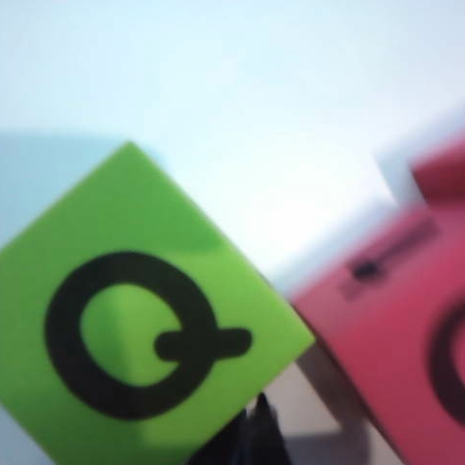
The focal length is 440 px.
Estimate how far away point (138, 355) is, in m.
0.081
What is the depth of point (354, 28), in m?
0.137
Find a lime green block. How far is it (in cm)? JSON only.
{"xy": [130, 329], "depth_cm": 8.1}
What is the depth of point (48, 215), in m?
0.079
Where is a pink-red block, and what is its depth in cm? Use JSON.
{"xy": [444, 319], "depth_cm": 9.5}
